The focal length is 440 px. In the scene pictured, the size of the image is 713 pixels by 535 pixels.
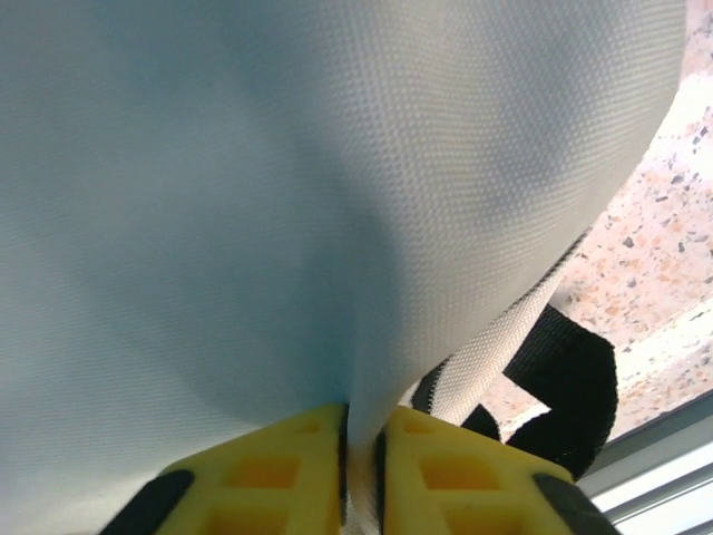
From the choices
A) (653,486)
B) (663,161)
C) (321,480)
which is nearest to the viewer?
(321,480)

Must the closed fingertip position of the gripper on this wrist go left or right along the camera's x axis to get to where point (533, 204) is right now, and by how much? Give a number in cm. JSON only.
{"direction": "right", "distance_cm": 2.7}

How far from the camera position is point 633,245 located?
0.437ft

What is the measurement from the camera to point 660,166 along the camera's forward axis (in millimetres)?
123

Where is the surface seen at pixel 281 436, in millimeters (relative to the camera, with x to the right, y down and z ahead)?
(-13, 29, 74)

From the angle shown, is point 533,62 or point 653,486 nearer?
point 533,62

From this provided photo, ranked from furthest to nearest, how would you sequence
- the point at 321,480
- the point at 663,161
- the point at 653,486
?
the point at 653,486 > the point at 663,161 > the point at 321,480

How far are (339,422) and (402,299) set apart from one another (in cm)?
2.6

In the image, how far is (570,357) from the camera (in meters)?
0.129

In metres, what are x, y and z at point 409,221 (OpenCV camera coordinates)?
(0.008, -0.007, 0.069)

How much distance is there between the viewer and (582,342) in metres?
0.129

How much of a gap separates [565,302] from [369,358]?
0.091 meters

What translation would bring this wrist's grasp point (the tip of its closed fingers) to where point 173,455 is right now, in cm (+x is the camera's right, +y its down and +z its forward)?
(-5.3, 1.9, 2.9)

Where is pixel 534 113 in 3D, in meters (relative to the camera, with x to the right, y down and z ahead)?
(0.028, -0.024, 0.069)

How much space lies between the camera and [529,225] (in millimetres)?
71

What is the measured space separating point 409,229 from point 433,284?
0.034 feet

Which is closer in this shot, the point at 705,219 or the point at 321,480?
the point at 321,480

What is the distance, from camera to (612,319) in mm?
144

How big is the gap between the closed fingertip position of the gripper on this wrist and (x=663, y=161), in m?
0.112

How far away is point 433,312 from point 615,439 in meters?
0.138

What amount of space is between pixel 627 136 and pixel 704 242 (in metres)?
0.087

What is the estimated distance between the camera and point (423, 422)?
0.079 m

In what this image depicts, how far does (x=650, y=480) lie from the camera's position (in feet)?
0.558

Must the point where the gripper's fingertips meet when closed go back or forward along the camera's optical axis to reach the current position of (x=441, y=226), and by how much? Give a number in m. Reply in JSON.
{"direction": "back", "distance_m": 0.024}

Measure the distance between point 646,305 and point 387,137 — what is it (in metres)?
0.122

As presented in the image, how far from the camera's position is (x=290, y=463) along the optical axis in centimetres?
6.9

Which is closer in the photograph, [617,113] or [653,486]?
[617,113]
